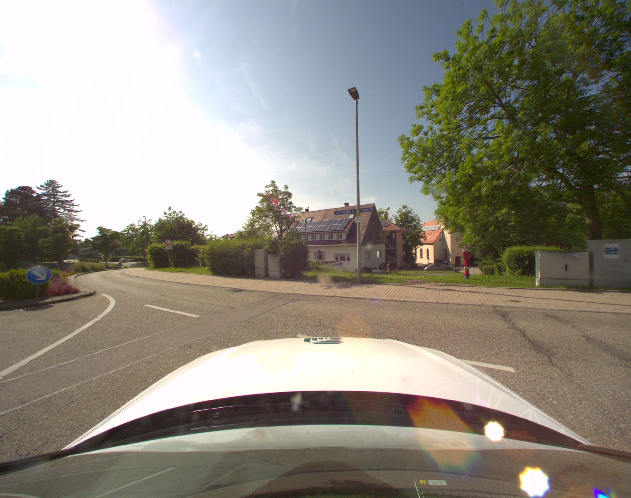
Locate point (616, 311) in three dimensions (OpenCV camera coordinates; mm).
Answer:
(6108, 1299, 4867)

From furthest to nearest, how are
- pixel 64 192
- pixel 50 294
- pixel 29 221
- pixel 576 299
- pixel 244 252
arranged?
pixel 64 192
pixel 29 221
pixel 244 252
pixel 50 294
pixel 576 299

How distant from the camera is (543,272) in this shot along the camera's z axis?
7491mm

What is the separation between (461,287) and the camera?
302 inches

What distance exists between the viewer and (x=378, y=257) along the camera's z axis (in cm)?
4003

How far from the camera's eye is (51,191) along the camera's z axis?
66.1 meters

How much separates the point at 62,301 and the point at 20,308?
95cm

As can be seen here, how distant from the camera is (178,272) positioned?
762 inches

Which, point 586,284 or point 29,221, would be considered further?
point 29,221

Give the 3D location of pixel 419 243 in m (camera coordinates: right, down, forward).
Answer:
(32.18, -1.23, 76.15)

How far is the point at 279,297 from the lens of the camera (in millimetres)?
7750

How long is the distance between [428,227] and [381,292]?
79261mm

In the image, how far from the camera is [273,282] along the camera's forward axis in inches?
431

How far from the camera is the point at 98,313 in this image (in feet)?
20.7

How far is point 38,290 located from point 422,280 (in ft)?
47.1

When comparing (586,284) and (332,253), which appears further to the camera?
(332,253)

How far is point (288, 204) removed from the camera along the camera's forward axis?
1283 cm

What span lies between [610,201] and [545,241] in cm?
1182

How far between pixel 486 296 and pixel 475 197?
16.1 ft

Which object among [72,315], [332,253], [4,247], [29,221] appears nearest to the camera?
[72,315]

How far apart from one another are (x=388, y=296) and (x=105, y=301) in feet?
30.5

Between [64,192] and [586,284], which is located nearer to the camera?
[586,284]

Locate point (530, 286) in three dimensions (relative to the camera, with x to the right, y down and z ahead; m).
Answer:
(6.46, 1.18, 7.26)
